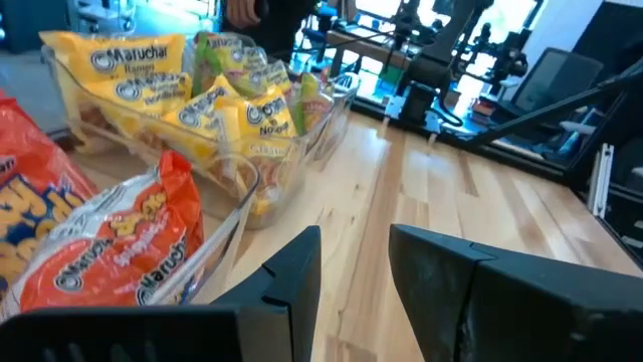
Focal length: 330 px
Operator: Check: the point at (438, 210) nearer than 20cm to camera? Yes or no?
Robot: No
Operator: How far off is the point at (141, 83) from whoever took this picture? Roughly is fine.
Robot: Estimated at 34cm.
Operator: how far away is the point at (457, 259) from the point at (438, 210)
Roughly is fine.
Robot: Just about 40cm.
Operator: For this image, is the camera closer to the point at (366, 333) or not, when compared with the point at (437, 210)? Yes or no?
Robot: Yes
Operator: camera to the point at (568, 40) distance pls
Roughly is fine.
Robot: The depth is 379cm.
Operator: Please tell me the depth of the point at (272, 158) as seen from the camera. Roughly is fine.
Robot: Looks like 32cm.
Operator: Work out how far the point at (457, 259) is from the camera's viewpoint. Roughly is fine.
Robot: 7cm or so.
